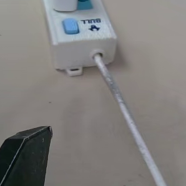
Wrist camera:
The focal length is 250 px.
How far are the surface at (x=57, y=105) and the blue switch at (x=70, y=27) from each other? Report lengths in cm. Return JSON. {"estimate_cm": 7.1}
How far are the surface at (x=69, y=73) and the surface at (x=128, y=58) from each other? Report lengths in cm. Return JSON. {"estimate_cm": 6.8}
How far are the surface at (x=12, y=183) and the surface at (x=44, y=161) from each other? Report lengths in cm. Return JSON. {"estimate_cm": 2.9}
How far are the surface at (x=17, y=153) and the surface at (x=59, y=17) from each other? Report lengths in cm. Return JSON. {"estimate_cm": 19.0}
how much further back is the surface at (x=128, y=58) compared to the surface at (x=17, y=153)
Report lengths in cm. Return JSON. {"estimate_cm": 19.5}
Along the viewing direction, how far away is the blue switch at (x=70, y=27)? Report lengths in cm. Return JSON. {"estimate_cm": 22.6}
